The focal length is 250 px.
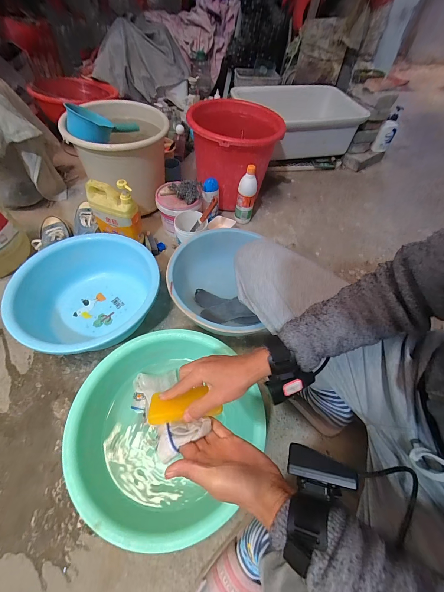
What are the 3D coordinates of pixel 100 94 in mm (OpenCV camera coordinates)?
(-589, -976, 1229)

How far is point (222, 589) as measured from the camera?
0.41 meters

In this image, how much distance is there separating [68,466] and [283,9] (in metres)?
2.10

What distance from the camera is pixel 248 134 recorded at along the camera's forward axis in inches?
41.11

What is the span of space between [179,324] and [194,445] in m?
0.44

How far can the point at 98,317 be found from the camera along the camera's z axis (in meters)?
0.73

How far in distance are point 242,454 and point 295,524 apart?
8.7 centimetres

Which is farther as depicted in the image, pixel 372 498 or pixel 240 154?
pixel 240 154

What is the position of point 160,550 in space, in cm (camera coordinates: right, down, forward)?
(-9.3, 38.7, 38.5)

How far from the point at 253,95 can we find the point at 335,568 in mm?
1644

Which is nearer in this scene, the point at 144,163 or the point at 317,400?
the point at 317,400

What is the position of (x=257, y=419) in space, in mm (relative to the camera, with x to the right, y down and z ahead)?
(71, 246, 502)

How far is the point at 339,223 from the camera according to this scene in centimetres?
108.2

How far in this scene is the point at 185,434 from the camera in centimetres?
32.0

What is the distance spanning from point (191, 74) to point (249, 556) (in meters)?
1.85

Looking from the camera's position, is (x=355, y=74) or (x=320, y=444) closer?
(x=320, y=444)

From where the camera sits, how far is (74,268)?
0.74 m

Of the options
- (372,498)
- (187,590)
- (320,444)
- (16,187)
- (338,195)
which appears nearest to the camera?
(372,498)

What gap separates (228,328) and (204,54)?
1.63m

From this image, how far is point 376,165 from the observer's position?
1.40m

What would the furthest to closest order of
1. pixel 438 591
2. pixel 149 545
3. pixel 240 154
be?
1. pixel 240 154
2. pixel 149 545
3. pixel 438 591

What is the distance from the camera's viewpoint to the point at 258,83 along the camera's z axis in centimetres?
129.2

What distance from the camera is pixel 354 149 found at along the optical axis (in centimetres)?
129.8
